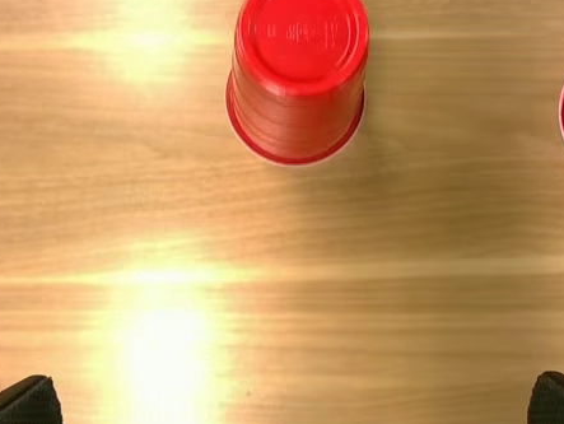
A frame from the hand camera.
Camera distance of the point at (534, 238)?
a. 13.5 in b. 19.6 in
a.
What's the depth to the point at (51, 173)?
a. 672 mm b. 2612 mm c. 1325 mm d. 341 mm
d.
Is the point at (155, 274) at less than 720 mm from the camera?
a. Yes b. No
a.
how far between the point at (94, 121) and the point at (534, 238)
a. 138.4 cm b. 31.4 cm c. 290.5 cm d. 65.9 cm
b.
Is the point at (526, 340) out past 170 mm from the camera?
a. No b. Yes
b.
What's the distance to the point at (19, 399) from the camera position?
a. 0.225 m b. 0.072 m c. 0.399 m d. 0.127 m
b.
